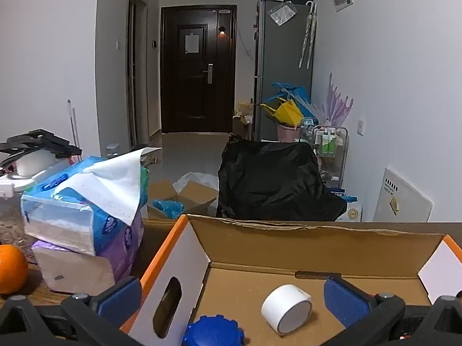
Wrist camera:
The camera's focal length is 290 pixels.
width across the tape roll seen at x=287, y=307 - 0.04 m
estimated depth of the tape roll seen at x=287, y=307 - 0.23 m
